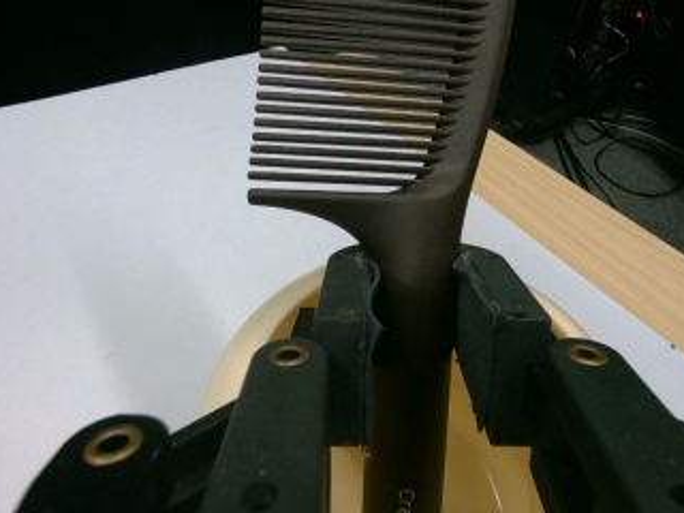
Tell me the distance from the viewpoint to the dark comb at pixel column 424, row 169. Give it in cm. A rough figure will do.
9
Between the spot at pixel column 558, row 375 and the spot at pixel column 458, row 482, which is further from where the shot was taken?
spot at pixel column 458, row 482
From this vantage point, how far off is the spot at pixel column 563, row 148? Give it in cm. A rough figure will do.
145
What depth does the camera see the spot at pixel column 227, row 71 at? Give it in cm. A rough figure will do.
41
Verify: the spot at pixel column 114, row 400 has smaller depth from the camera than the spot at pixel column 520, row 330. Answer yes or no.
No
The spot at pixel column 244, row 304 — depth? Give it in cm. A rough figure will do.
24
